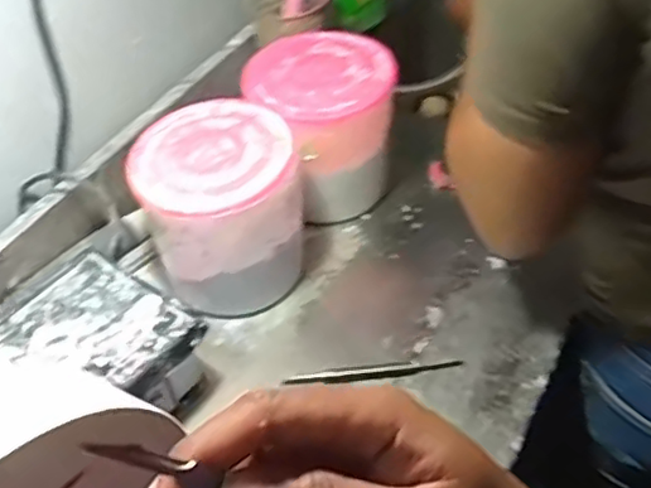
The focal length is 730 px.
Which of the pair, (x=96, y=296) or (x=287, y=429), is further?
(x=96, y=296)

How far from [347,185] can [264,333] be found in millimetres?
189

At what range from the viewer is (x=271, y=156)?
67.2cm

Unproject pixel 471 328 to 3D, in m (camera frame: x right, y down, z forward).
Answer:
(0.144, 0.084, 0.726)

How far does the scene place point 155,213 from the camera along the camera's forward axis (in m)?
0.66

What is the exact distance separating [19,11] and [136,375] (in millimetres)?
361

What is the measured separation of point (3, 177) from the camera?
28.29 inches

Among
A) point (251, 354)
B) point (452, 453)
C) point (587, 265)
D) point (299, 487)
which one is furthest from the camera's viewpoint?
point (251, 354)

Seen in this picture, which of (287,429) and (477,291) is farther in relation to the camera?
(477,291)

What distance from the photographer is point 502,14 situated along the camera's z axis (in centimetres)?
44.2

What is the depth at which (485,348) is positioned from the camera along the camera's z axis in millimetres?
702

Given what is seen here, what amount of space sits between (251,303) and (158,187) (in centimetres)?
20.8

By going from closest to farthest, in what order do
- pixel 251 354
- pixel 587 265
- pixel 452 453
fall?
1. pixel 452 453
2. pixel 587 265
3. pixel 251 354

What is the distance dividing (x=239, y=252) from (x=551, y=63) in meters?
0.35

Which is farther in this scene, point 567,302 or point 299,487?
point 567,302

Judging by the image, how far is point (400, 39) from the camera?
1319mm

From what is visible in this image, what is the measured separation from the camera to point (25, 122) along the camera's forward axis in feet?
2.37

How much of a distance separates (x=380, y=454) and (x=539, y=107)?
0.29m

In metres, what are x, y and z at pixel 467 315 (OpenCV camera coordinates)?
(0.145, 0.073, 0.746)

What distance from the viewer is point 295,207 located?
713mm

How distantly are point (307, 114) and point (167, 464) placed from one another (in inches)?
21.96

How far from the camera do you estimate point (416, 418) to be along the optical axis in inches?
9.85

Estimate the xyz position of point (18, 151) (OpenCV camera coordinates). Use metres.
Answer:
(-0.306, -0.092, 0.724)
